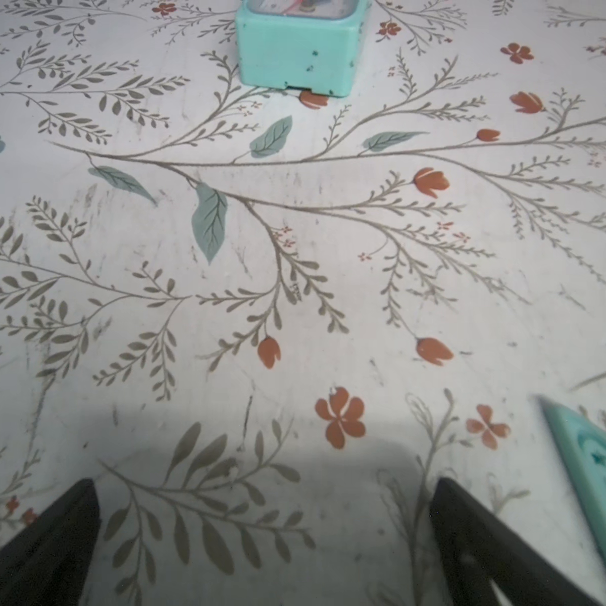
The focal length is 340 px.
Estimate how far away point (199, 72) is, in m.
0.190
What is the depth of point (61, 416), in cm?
11.3
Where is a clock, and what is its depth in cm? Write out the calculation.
Position in the image: (298, 39)
Endpoints: (238, 48), (360, 48)
Apparent size = 360 - 238 = 122 px
Real size ≈ 5.9 cm
Distance from the camera = focal length * real size / apparent size = 340 * 5.9 / 122 = 16.4 cm
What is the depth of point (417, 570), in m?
0.092
